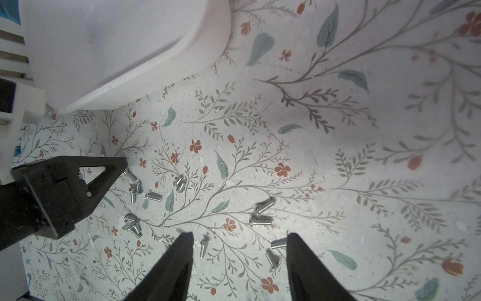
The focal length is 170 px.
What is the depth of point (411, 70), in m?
0.129
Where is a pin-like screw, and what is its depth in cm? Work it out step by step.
Location: (256, 220)
Edges: (249, 221), (271, 221)
Size in the image = 271 - 249 = 22 px
Physical size ≈ 2.4 cm
Distance = focal length * physical size / size in the image = 170 * 2.4 / 22 = 18.5 cm
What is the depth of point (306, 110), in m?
0.158
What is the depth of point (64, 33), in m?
0.226
